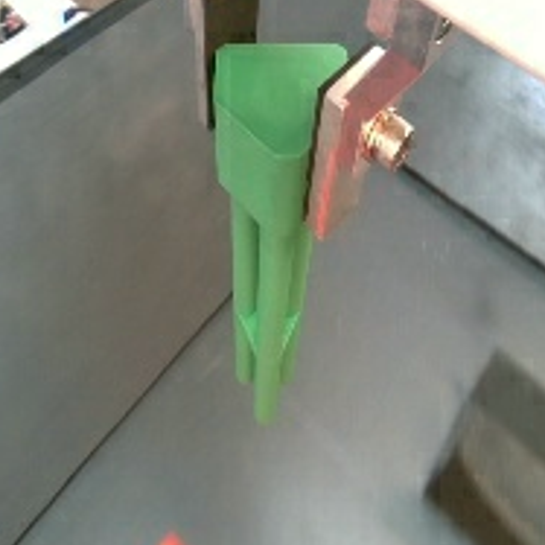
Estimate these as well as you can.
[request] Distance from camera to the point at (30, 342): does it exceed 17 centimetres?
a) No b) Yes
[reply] b)
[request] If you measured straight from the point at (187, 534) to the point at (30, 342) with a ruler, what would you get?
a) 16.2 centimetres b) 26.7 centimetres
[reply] a)
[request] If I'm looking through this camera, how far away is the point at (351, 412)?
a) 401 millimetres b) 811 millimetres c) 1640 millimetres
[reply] a)
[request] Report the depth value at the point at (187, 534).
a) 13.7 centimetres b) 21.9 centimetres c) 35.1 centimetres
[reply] c)
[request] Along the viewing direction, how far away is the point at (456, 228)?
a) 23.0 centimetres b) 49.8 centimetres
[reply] b)
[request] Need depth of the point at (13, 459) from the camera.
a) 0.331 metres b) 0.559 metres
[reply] a)
